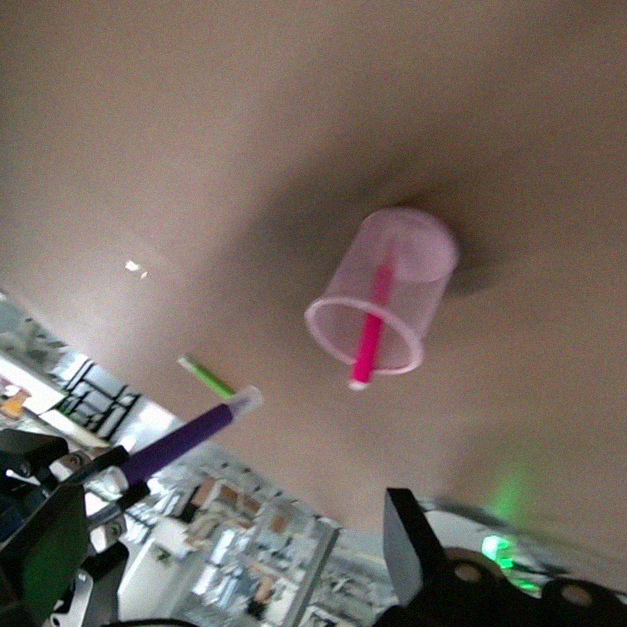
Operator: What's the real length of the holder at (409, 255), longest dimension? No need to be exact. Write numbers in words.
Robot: thirteen centimetres
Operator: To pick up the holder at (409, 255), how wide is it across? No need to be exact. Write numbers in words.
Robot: eight centimetres
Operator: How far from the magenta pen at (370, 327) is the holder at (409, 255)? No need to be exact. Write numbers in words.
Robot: six centimetres
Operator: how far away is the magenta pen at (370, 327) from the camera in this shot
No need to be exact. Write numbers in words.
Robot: thirty-seven centimetres
